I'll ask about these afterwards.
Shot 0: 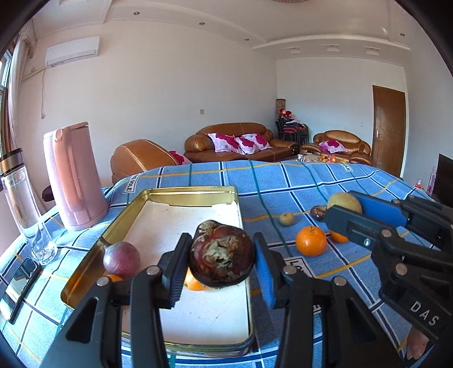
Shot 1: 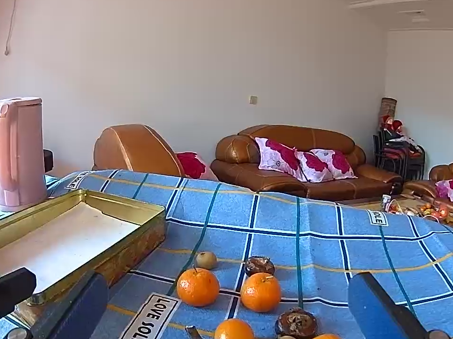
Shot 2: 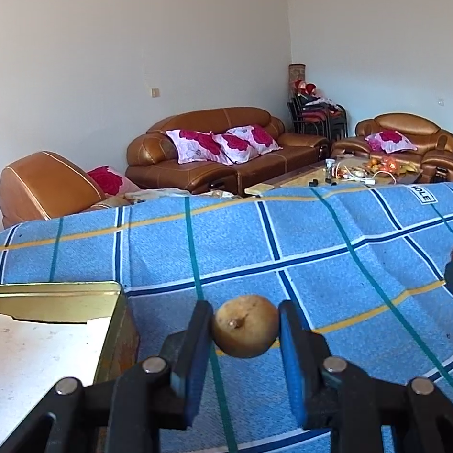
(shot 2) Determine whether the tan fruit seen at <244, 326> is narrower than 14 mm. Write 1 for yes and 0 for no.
0

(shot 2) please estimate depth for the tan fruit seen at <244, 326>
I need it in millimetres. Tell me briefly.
103 mm.

